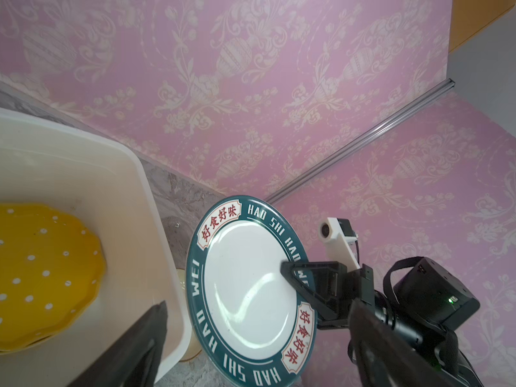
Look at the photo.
1. If a printed copy of the photo were rotated by 180 degrees once, where would the dotted yellow plate at (29, 263) be, right or left?
[1] right
[2] left
[1] right
2. Were the photo reflected across its vertical midline, where would the white bin at (20, 157) end up, right or left?
[1] right
[2] left
[1] right
